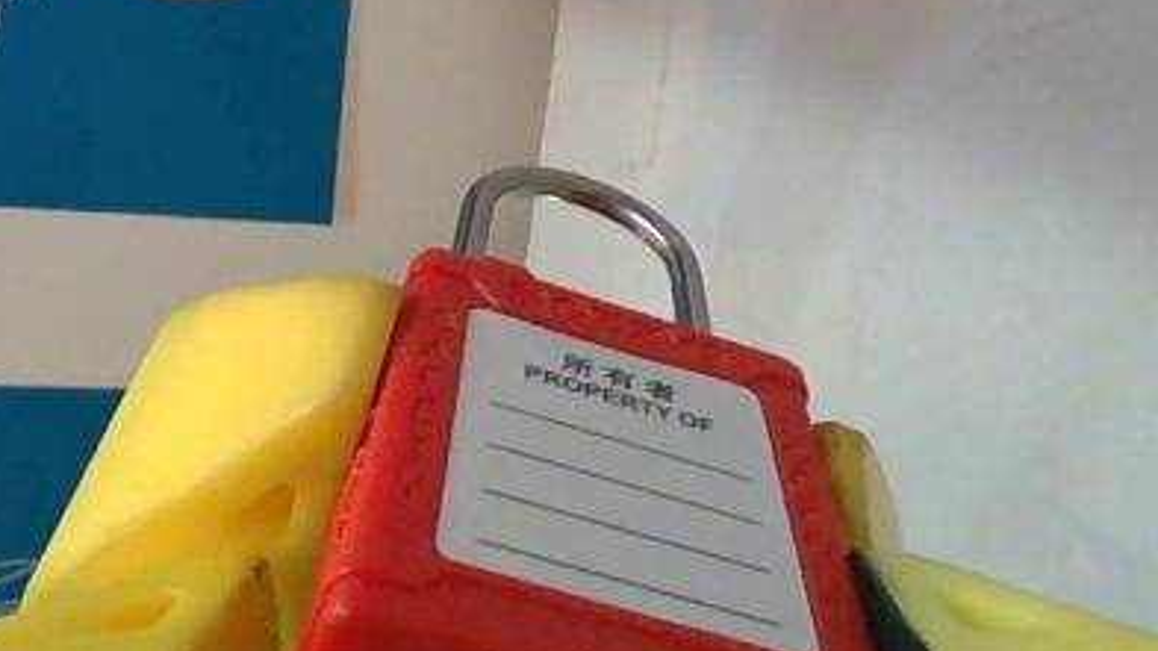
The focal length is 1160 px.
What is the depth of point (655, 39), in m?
0.566
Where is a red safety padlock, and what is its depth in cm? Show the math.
Location: (584, 549)
Edges: (348, 472), (863, 623)
Apparent size = √((863 − 348)² + (623 − 472)²) = 537 px
Actual size ≈ 3.7 cm
Depth = focal length × actual size ÷ apparent size = 1160 × 3.7 ÷ 537 = 8.0 cm
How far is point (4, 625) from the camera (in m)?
0.076
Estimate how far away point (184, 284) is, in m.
0.777
